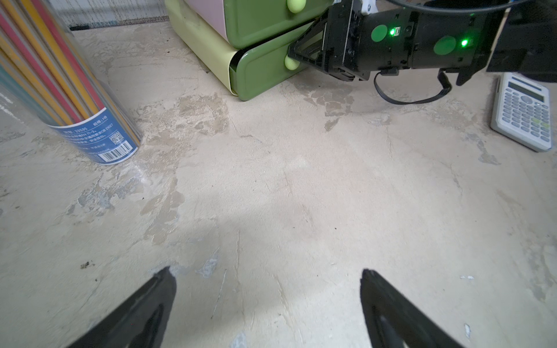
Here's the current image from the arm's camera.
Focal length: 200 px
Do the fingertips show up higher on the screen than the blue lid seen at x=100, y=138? no
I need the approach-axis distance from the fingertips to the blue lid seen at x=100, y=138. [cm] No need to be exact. around 14 cm
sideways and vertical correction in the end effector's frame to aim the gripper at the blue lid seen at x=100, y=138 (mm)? 182 mm to the left / 21 mm up
